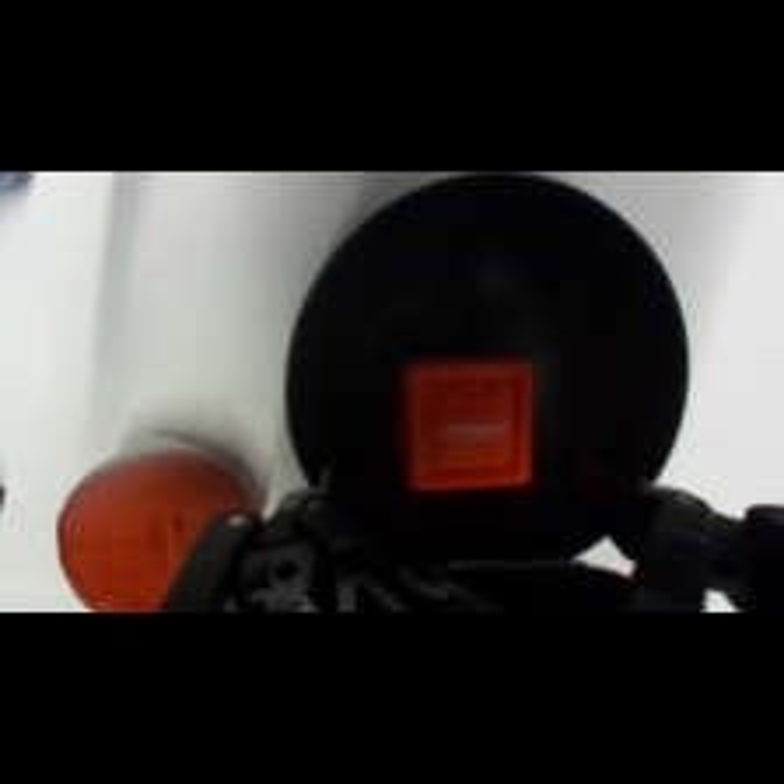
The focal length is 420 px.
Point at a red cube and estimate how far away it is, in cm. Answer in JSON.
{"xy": [463, 428], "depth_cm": 17.8}
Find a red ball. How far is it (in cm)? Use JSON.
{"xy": [141, 526], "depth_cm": 16.6}
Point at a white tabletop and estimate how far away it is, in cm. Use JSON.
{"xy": [176, 299], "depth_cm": 21.6}
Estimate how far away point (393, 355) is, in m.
0.226
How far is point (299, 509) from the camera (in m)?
0.104
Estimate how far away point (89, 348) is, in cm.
21.4
